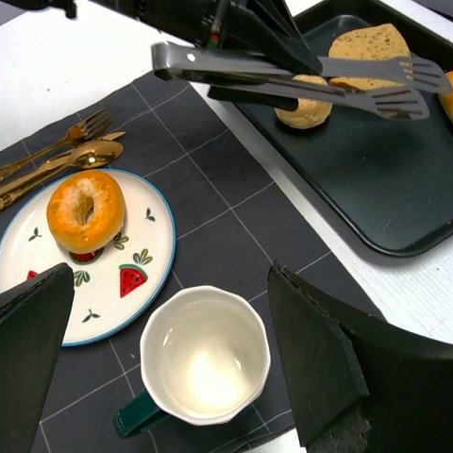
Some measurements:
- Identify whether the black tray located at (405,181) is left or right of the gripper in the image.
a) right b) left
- a
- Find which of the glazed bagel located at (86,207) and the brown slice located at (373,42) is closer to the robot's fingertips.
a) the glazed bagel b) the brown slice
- a
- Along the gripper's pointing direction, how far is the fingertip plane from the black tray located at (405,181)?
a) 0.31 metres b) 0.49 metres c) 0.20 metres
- c
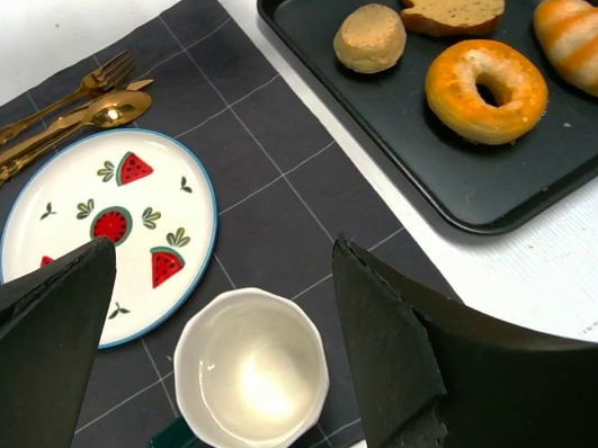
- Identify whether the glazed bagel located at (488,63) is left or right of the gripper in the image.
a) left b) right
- b
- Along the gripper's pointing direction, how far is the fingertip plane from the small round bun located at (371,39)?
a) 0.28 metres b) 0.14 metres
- a
